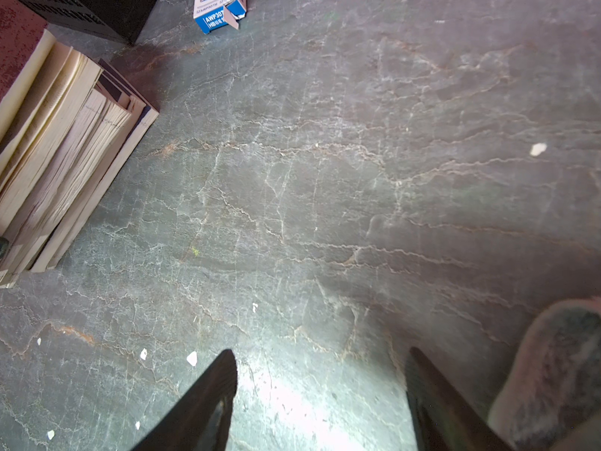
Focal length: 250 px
depth from camera for the pinkish cloth at (571, 375)
[meters] Answer: 0.101
depth from camera for the bare grey table at (353, 176)
[meters] Answer: 0.160
depth from camera for the spot at pixel (459, 186)
[meters] Answer: 0.133
depth from camera for the spot at pixel (507, 362)
[meters] Answer: 0.111
depth from camera for the spot at pixel (206, 154)
[meters] Answer: 0.221
depth from camera for the spot at pixel (580, 279)
[meters] Answer: 0.105
